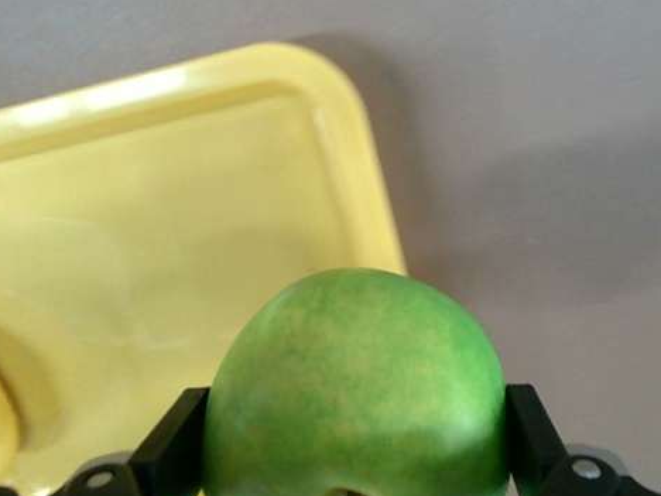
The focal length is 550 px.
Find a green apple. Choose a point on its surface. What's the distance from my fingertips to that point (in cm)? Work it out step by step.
Where the fingertips would meet: pixel (359, 400), depth: about 16.4 cm
Green apple: pixel (356, 417), depth: about 11.8 cm
Ahead = object depth - fingertip depth = 11.8 - 16.4 = -4.6 cm
Right of the fingertips: about 0.2 cm
Down from the fingertips: about -1.3 cm
Straight-line distance = sqrt(ahead^2 + right^2 + down^2) = sqrt((-4.6)^2 + 0.2^2 + (-1.3)^2) = 4.8 cm
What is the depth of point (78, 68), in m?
0.25
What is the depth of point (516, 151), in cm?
24.8
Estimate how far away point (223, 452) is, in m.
0.12
